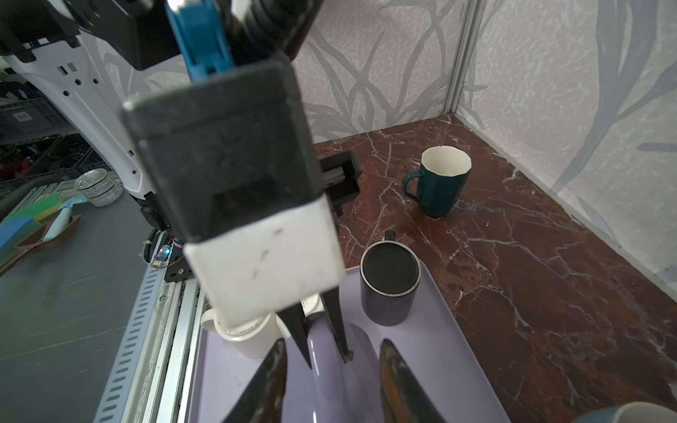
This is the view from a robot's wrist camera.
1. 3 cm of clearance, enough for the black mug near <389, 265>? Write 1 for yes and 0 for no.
0
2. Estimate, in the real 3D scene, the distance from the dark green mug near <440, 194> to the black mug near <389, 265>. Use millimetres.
~193 mm
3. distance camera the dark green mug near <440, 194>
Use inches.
17.1 in or so.
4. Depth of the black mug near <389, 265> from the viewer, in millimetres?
The black mug near <389, 265> sits about 320 mm away.
